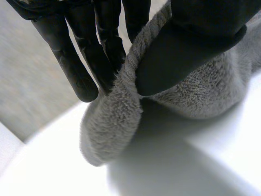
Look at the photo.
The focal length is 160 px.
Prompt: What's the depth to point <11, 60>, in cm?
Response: The depth is 56.6 cm.

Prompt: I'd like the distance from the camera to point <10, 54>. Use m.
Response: I'd estimate 0.561 m.

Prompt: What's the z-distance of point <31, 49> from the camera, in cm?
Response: I'd estimate 57.6 cm.

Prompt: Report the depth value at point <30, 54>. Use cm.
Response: The camera is 57.8 cm from point <30, 54>.

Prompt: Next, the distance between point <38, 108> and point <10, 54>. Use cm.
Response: I get 21.5 cm.

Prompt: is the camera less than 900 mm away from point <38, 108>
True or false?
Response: True

